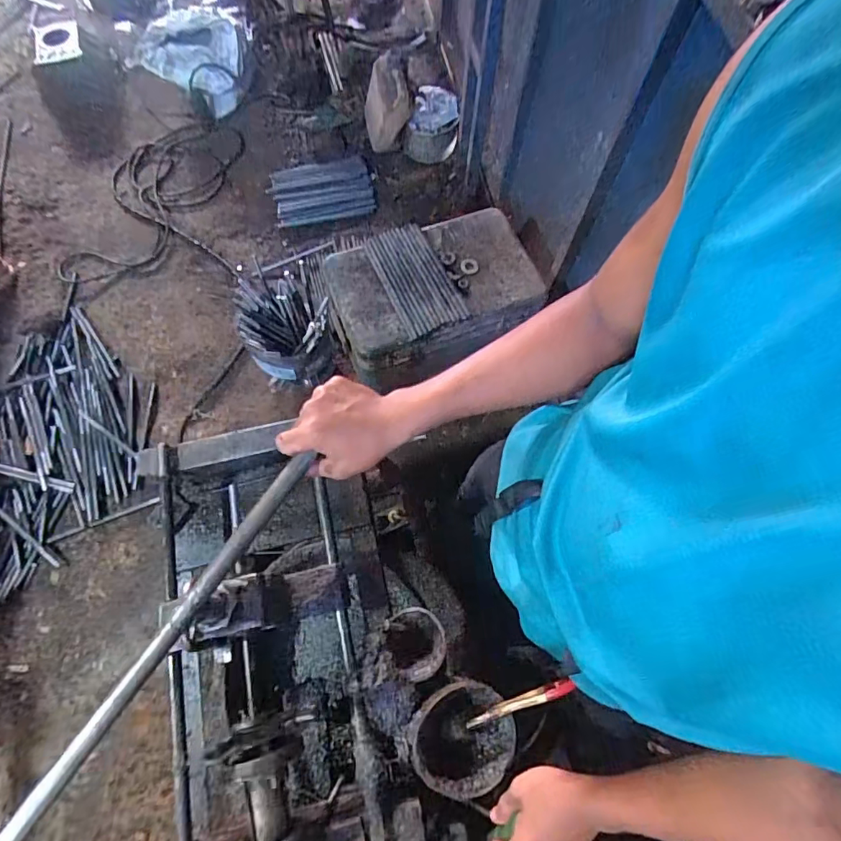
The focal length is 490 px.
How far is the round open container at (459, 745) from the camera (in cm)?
59.7
